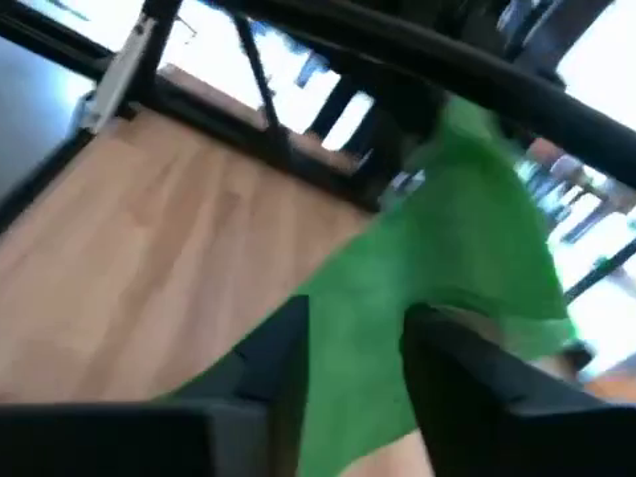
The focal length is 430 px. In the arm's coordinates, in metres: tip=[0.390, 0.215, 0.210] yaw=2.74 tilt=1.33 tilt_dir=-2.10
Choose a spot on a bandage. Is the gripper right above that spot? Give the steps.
Bandage: pixel (441, 252)
Where the gripper would land: (321, 353)
Error right in the image ~ 0.014 m
Error up in the image ~ 0.011 m
Image right, in the arm's axes = (cos(yaw), sin(yaw)) = (cos(2.74), sin(2.74)) = (-0.920, 0.391)
Image up, in the arm's axes = (-sin(yaw), cos(yaw)) = (-0.391, -0.920)
Move = error right * image right + error up * image up = 0.014 * (-0.920, 0.391) + 0.011 * (-0.391, -0.920) = (-0.017, -0.005) m
New position = tip + move = (0.390, 0.215) + (-0.017, -0.005) = (0.373, 0.210) m
Length of the move = sqrt((-0.017)**2 + (-0.005)**2) = 0.018 m
Lined up (within 0.02 m)? 0.018 < 0.02, so yes
